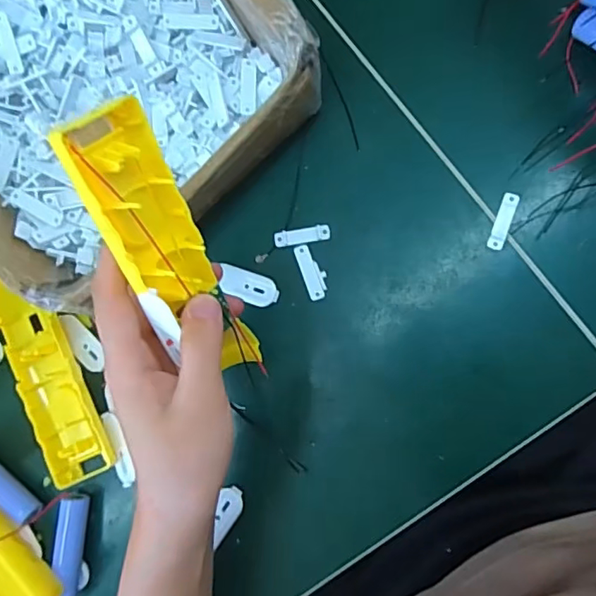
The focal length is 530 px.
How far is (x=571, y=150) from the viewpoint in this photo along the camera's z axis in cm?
32.7

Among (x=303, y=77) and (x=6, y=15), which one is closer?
(x=303, y=77)

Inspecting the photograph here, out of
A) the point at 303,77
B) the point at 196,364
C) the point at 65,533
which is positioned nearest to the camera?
the point at 196,364

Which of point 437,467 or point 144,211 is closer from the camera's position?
point 144,211

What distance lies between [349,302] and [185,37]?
204 mm

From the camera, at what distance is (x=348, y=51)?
14.24 inches

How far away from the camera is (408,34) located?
357 mm

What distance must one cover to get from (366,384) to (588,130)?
0.213 meters

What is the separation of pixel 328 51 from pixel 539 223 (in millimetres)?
184

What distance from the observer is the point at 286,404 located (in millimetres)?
364

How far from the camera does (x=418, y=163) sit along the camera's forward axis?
348mm

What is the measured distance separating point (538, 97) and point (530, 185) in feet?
0.191

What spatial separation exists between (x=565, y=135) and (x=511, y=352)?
0.462ft

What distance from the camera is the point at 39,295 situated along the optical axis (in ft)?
1.043

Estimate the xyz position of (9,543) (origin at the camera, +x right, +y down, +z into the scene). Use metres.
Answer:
(-0.186, 0.158, 0.358)

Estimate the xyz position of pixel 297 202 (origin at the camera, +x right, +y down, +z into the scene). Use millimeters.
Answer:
(0, -66, 366)

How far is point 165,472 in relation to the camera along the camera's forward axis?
0.818 ft

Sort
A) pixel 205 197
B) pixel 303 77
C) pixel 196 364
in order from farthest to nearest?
pixel 205 197, pixel 303 77, pixel 196 364

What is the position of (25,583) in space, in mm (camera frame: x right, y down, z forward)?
(-171, 179, 349)

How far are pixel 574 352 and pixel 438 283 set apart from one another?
92 mm

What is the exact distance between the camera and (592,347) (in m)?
0.319

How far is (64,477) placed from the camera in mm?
371

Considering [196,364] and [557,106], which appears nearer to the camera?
[196,364]
